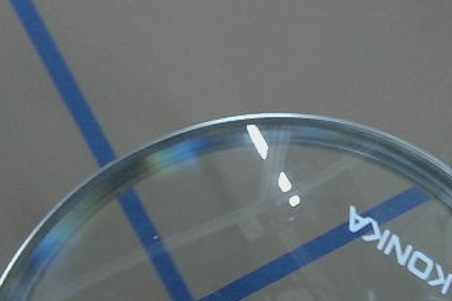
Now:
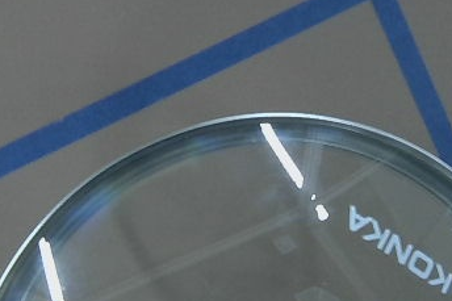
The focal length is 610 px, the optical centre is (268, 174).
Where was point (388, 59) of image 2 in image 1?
out of view
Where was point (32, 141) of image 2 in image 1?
out of view
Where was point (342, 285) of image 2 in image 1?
out of view
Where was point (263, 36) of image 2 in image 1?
out of view
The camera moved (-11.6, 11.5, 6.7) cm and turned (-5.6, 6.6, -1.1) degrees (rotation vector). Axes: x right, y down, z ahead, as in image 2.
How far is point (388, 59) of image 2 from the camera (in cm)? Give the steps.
Match in image 1: out of view, so can't triangulate
Depth: about 24.5 cm
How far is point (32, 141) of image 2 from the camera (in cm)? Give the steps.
Match in image 1: out of view, so can't triangulate
Depth: about 22.9 cm
